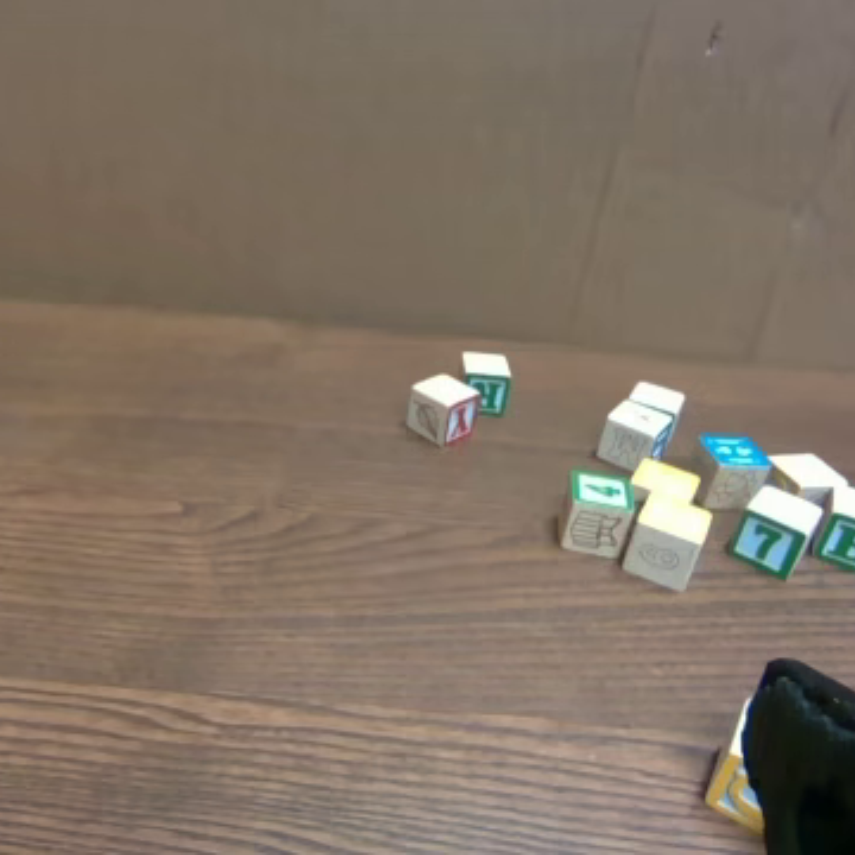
Question: Give the distance from the end effector fingertips to the white acorn cube at 442,400. Report lengths in centimetres.
Answer: The gap from the gripper tips to the white acorn cube at 442,400 is around 37.4 cm.

